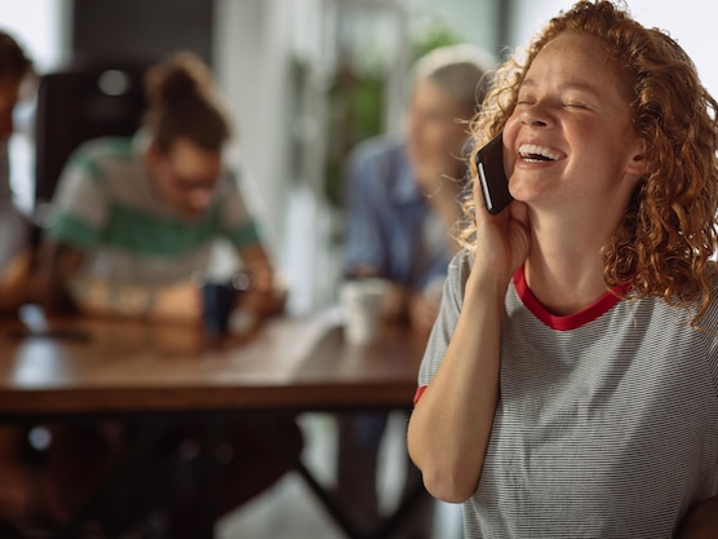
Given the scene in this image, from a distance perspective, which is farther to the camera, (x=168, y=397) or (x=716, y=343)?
(x=168, y=397)

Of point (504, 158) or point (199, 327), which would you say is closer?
point (504, 158)

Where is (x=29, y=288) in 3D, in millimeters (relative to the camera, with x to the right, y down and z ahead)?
(-859, 50, 2723)

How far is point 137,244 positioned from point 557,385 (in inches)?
86.0

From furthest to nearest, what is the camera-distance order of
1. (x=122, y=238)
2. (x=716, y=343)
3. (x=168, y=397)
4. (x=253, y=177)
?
(x=253, y=177), (x=122, y=238), (x=168, y=397), (x=716, y=343)

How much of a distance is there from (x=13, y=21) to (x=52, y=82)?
2072 millimetres

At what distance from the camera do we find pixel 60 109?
397 cm

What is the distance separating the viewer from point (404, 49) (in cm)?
666

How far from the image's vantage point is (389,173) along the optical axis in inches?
120

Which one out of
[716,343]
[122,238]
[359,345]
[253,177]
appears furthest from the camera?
[253,177]

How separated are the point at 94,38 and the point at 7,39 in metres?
3.73

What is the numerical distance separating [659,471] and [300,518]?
2.84 meters

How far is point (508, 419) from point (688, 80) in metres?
0.39

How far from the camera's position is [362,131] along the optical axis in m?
6.65

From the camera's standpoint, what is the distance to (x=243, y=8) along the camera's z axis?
20.6ft

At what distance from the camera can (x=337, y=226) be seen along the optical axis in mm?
6670

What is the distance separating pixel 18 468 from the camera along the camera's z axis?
2.59 metres

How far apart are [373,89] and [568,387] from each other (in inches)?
225

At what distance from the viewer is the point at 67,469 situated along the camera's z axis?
2518 millimetres

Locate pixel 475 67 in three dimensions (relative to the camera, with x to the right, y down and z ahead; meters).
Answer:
(0.31, -0.53, 2.75)

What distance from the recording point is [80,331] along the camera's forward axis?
2.42 metres

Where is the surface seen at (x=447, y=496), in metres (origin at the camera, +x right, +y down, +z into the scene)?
(0.09, 0.24, 1.10)
